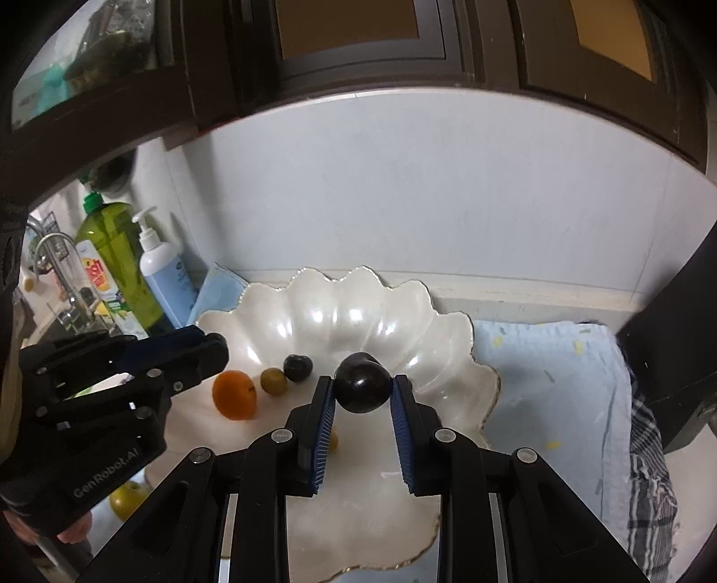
The vector from the small yellow-green fruit at (274,381) to the bigger dark plum at (362,388) has a length of 15.8 cm.
In camera coordinates, the point at (463,382) has a depth of 19.2 cm.
The light blue cloth at (551,372) lies at roughly 21.9 cm from the camera.
The straight-line distance between the point at (207,420) and the point at (309,443) is 20.1 cm.
The distance between the lens and the pump bottle at (159,269) is 28.2 cm.
